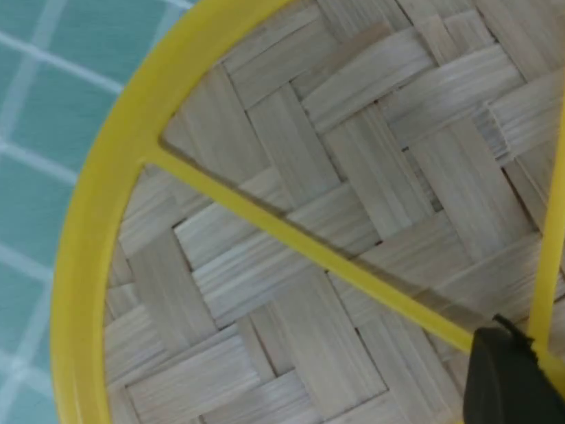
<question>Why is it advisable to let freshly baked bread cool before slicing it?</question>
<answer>Cooling allows the crumb to set, so that the bread slices cleanly and does not become gummy.</answer>
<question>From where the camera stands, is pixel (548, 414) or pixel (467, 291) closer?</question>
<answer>pixel (548, 414)</answer>
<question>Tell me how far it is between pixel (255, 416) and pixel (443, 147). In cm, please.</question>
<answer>6.9</answer>
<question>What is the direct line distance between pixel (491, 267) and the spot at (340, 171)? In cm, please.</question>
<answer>3.7</answer>
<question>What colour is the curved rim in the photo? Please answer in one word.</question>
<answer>Yellow</answer>
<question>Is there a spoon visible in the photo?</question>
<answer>No, there is no spoon visible in the photo.</answer>
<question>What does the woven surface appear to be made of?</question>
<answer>It appears to be made of flat strips of bamboo or a similar plant material.</answer>
